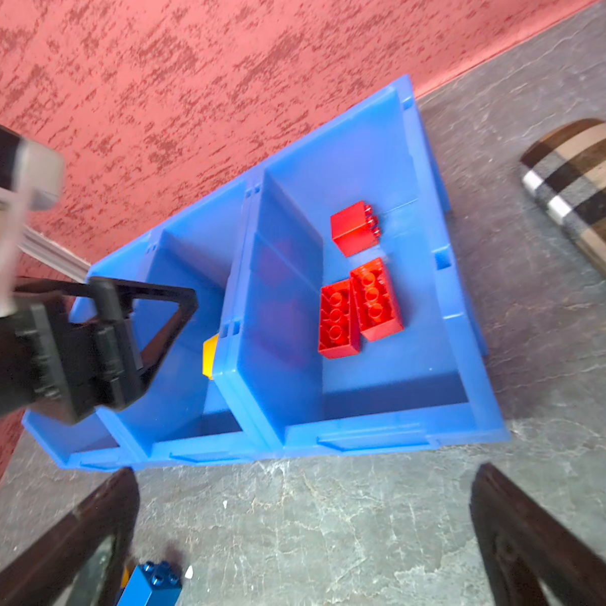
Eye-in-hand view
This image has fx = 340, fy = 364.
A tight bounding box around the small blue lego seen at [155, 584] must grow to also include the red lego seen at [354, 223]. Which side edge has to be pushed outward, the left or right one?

Right.

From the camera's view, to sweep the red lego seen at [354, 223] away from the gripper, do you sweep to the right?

Yes.

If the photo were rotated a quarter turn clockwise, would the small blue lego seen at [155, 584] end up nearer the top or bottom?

Top.

